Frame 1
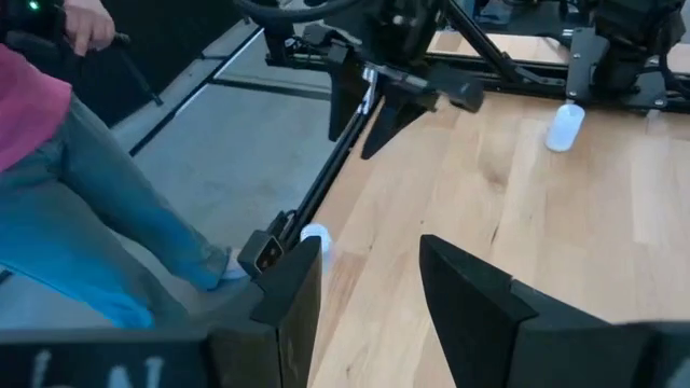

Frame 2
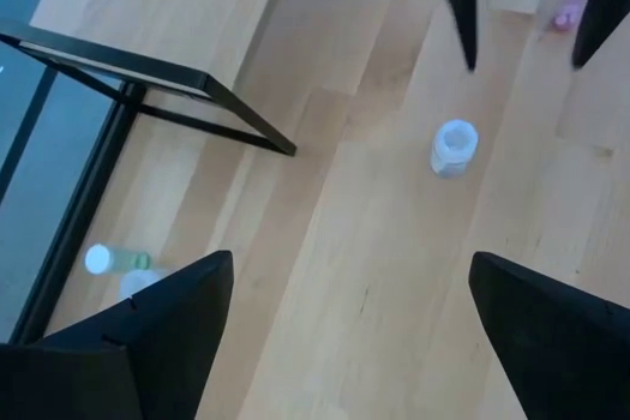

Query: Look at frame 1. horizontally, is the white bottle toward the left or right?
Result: Right
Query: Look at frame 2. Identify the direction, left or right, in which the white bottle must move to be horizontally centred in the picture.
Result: Left
